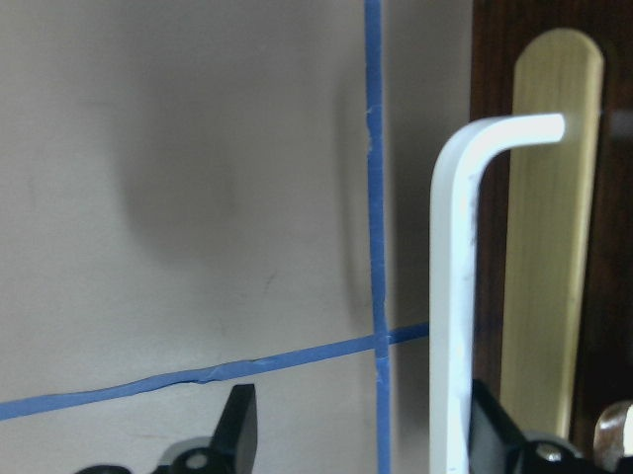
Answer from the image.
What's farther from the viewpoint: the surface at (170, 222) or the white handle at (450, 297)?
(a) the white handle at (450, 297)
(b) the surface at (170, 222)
(b)
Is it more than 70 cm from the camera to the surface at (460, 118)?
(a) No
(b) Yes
(a)
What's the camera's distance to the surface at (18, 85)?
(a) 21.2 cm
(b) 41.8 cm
(a)
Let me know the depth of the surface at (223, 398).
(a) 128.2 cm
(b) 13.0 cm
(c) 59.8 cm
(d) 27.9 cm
(d)
